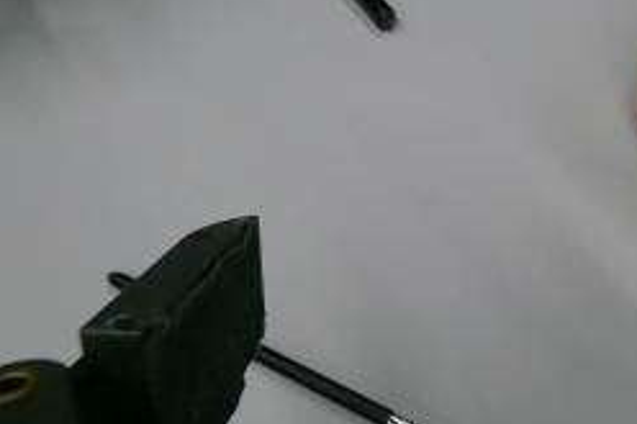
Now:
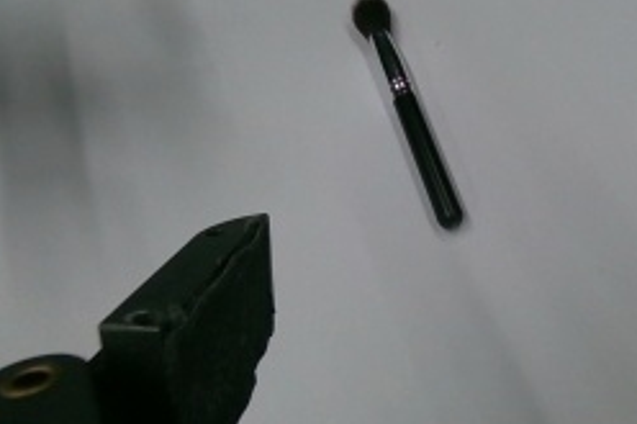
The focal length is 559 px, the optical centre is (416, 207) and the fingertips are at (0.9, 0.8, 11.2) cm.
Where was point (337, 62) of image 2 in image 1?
out of view
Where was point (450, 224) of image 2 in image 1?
[385, 22]
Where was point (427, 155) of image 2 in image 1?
out of view
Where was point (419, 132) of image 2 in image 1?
out of view
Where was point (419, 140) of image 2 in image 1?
out of view
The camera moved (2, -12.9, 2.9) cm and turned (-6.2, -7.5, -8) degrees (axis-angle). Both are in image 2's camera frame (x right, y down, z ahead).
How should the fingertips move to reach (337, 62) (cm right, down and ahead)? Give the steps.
In image 1: out of view, so can't triangulate
Estimated depth: about 29.9 cm
Right of the camera = (x - centre x) * depth / focal length = (337 - 416) * 29.9 / 559 = -4.2 cm
Down from the camera = (y - centre y) * depth / focal length = (62 - 207) * 29.9 / 559 = -7.8 cm
From the fingertips = (right, down, depth) - fingertips = (-4.2, -7.8, 29.9) - (0.9, 0.8, 11.2) = (-5.1, -8.6, 18.7) cm
Between the fingers? no
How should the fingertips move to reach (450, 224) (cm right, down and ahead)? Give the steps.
In image 1: (385, 22)
Lens distortion: small
Without the rotation = (385, 22) rotated by (6.2, 7.5, 8) degrees = (490, -46)
Disparity in y = -46 - 224 = -270 px
Pixels from centre = -46 - 207 = -253 px
Depth = (focal length * move down - pixels from centre * move ahead) / disparity = (559 * (-12.9) - (-253) * 2.9) / (-270) = (-7211.1 - (-733.7)) / (-270) = -6477.4 / (-270) = 24.0 cm
Right of the camera = (x - centre x) * depth / focal length = (450 - 416) * 24.0 / 559 = 1.5 cm
Down from the camera = (y - centre y) * depth / focal length = (224 - 207) * 24.0 / 559 = 0.7 cm
From the fingertips = (right, down, depth) - fingertips = (1.5, 0.7, 24.0) - (0.9, 0.8, 11.2) = (0.6, -0.1, 12.8) cm
Between the fingers? no
